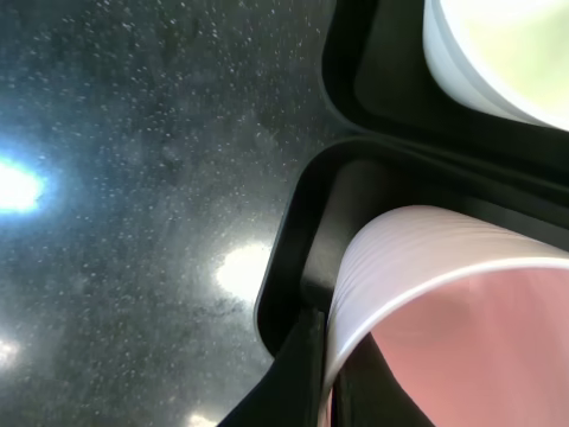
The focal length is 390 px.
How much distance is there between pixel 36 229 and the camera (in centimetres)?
19.8

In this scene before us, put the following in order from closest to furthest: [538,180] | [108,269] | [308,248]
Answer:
[538,180]
[308,248]
[108,269]

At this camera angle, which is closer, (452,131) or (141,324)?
(452,131)

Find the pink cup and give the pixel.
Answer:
(436,261)

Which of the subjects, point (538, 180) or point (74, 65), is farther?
point (74, 65)

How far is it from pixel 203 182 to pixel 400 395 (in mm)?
134

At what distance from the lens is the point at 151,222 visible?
0.608 ft

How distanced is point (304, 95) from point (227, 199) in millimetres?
57

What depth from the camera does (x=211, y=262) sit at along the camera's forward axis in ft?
0.60

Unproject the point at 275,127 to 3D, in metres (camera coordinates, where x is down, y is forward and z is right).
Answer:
(-0.037, 0.167, -0.004)

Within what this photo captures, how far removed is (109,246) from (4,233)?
0.06 metres

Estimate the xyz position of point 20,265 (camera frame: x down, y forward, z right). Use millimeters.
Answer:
(26, 203, -134)

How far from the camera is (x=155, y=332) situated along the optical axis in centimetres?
19.4

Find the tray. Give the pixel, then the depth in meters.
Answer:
[293, 261], 0.169 meters

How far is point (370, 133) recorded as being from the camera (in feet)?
0.50

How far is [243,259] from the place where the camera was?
0.18m

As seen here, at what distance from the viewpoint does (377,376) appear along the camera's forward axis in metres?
0.07

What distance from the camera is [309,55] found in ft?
0.52

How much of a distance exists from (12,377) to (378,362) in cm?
22.5
